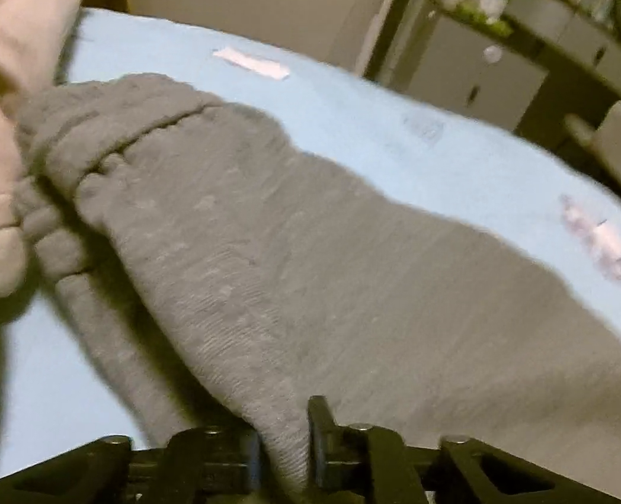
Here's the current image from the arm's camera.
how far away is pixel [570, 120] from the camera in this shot Looking through the camera, pixel [570, 120] is about 135.1 centimeters away.
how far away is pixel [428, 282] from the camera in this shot Looking through the camera, pixel [428, 282] is about 25.7 centimeters away.
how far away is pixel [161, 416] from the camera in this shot Looking through the camera, pixel [161, 416] is about 15.7 centimeters away.
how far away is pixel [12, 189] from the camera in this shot Looking through the camera, pixel [12, 189] is about 16.1 centimeters away.
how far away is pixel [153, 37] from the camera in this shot Looking through the camera, pixel [153, 37] is about 44.5 centimeters away.
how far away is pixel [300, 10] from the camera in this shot Looking through the camera, pixel [300, 10] is about 165.5 centimeters away.
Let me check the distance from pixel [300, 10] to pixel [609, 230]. Measured in 3D, the distance from pixel [300, 10] to pixel [609, 230] is 157.0 centimeters.
